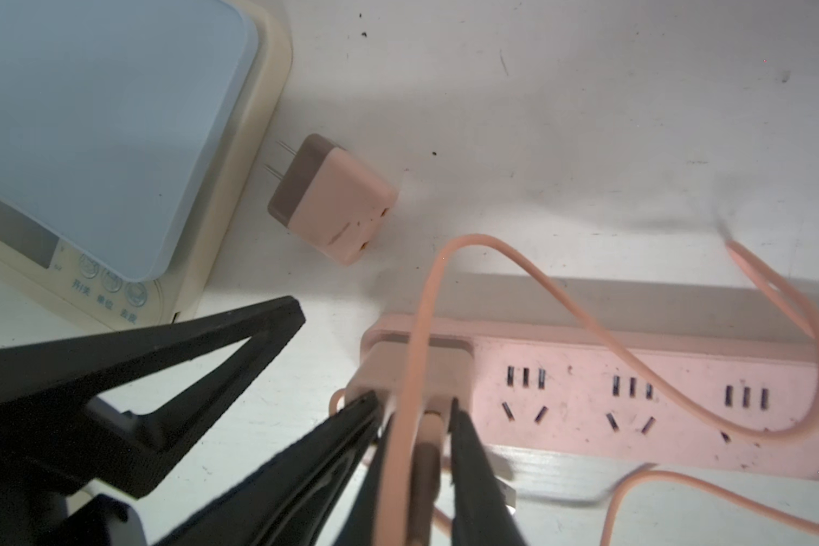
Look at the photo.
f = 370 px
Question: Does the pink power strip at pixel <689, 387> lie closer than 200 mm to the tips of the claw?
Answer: yes

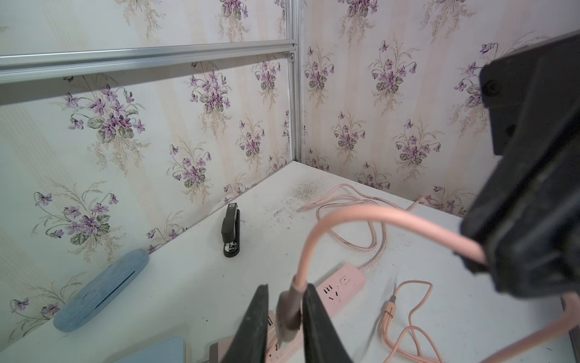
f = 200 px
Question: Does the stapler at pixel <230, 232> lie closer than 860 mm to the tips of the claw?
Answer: yes

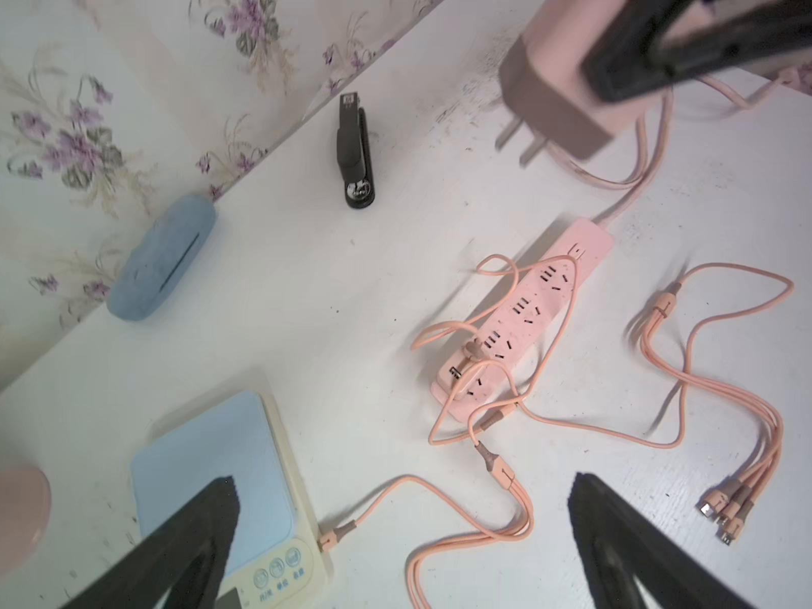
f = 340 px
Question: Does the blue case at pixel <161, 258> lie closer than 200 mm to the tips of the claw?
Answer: no

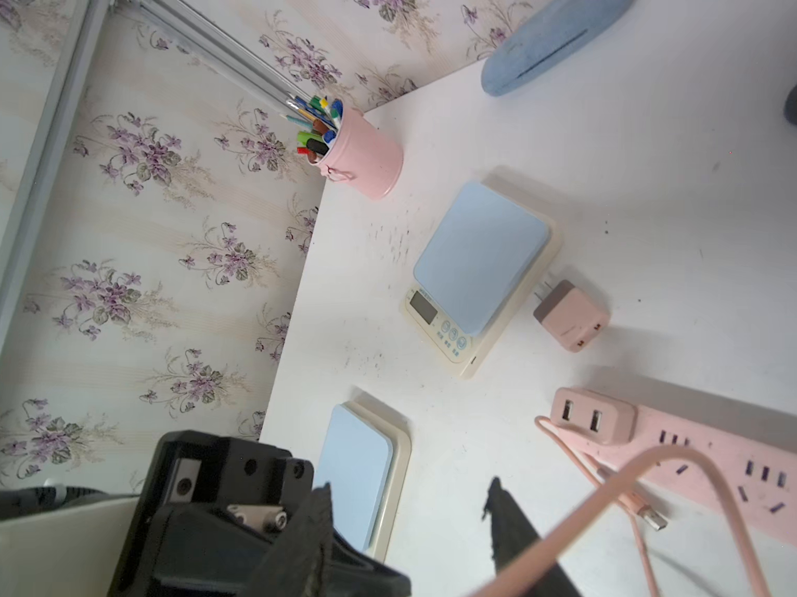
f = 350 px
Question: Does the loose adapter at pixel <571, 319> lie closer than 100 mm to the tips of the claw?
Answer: no

